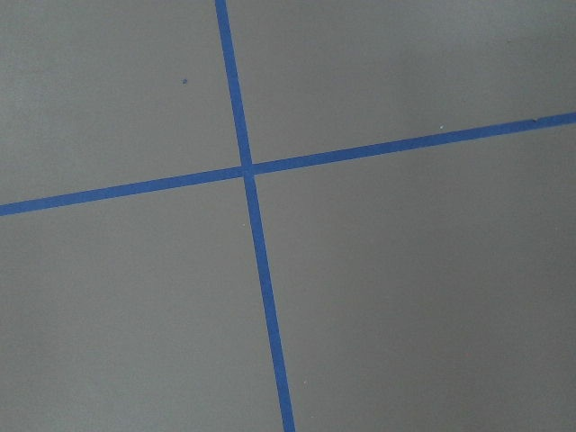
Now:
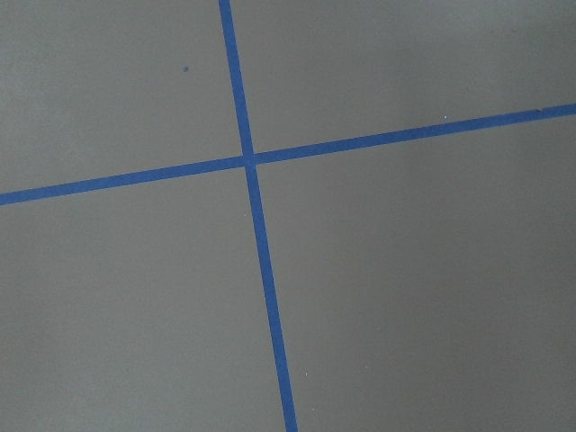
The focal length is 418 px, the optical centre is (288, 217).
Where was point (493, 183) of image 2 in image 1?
[489, 192]
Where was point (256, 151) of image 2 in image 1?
[254, 162]
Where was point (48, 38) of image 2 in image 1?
[49, 51]
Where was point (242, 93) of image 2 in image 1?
[240, 104]
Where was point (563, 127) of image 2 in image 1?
[559, 136]
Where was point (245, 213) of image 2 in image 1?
[243, 223]
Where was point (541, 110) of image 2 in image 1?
[536, 119]
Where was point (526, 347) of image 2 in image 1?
[523, 355]
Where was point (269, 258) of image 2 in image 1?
[268, 267]
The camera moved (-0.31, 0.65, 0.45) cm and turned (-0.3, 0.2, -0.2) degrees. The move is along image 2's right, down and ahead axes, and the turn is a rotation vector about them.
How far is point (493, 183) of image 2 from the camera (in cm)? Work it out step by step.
In image 1: (489, 192)
Lens distortion: small
Corrected for the turn = (489, 192) rotated by (0.3, -0.2, 0.2) degrees = (487, 191)
Parallax in y = 191 − 183 = 8 px, too small to triangulate
Depth by eye ≈ 37.7 cm
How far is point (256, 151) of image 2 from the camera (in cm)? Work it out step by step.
In image 1: (254, 162)
Lens distortion: small
Corrected for the turn = (254, 162) rotated by (0.3, -0.2, 0.2) degrees = (253, 160)
Parallax in y = 160 − 151 = 9 px, too small to triangulate
Depth by eye ≈ 37.6 cm
